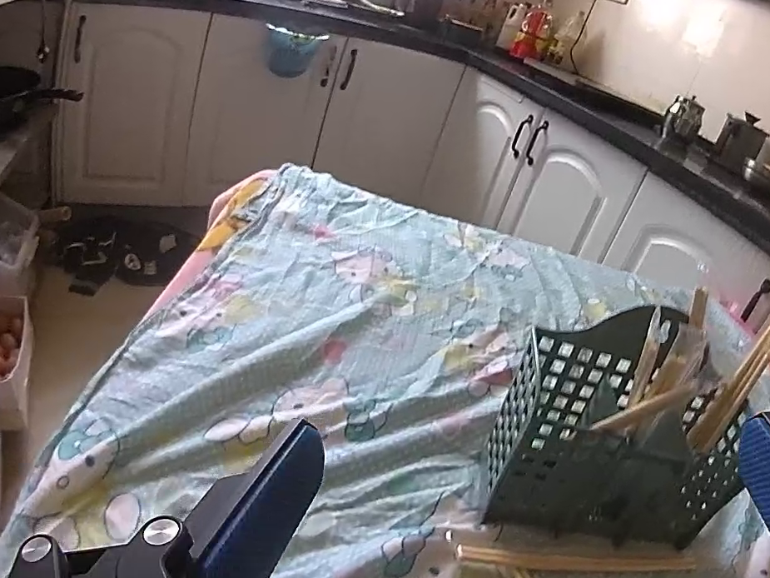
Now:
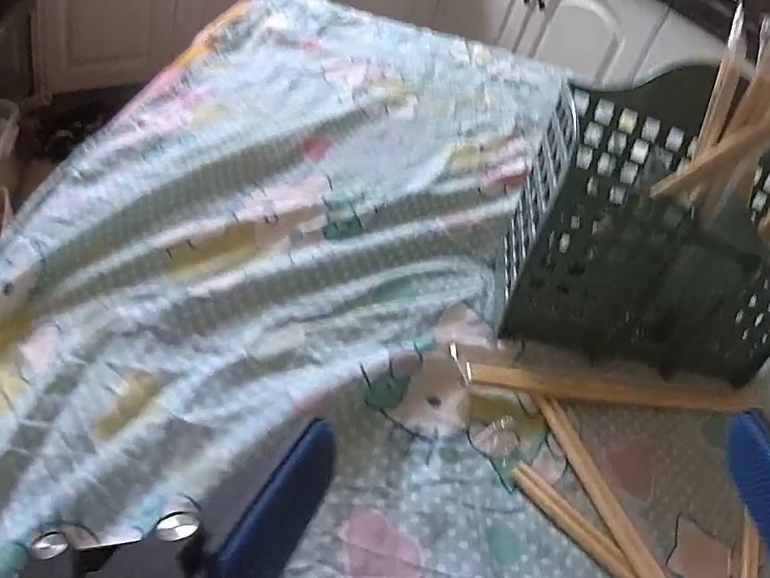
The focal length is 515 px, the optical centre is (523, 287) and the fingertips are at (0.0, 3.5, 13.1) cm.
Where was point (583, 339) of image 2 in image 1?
[549, 520]
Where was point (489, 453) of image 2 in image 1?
out of view
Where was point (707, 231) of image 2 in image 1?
[640, 450]
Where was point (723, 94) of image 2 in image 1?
[645, 367]
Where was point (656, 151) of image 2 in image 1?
[607, 376]
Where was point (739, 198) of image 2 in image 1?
[667, 422]
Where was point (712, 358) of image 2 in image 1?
[658, 529]
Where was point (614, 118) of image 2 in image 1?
[574, 353]
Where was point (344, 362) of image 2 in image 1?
[367, 543]
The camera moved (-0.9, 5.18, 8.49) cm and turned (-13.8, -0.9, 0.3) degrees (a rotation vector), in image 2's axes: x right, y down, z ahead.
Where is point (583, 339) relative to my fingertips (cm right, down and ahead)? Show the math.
In image 1: (549, 520)
Lens distortion: too large to triangulate
Estimated depth ~ 27.9 cm
Right of the camera = (x - centre x) * depth / focal length = (583 - 523) * 27.9 / 515 = 3.3 cm
Down from the camera = (y - centre y) * depth / focal length = (339 - 287) * 27.9 / 515 = 2.8 cm
From the fingertips = (right, down, depth) - fingertips = (3.3, 2.8, 27.9) - (0.0, 3.5, 13.1) = (3.3, -0.7, 14.8) cm
Between the fingers? no
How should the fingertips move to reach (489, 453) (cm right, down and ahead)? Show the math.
In image 1: out of view, so can't triangulate
Estimated depth ~ 21.9 cm
Right of the camera ~ -1.5 cm
Down from the camera ~ 7.3 cm
From the fingertips = (right, down, depth) - fingertips = (-1.5, 7.3, 21.9) - (0.0, 3.5, 13.1) = (-1.5, 3.8, 8.8) cm
Between the fingers? no
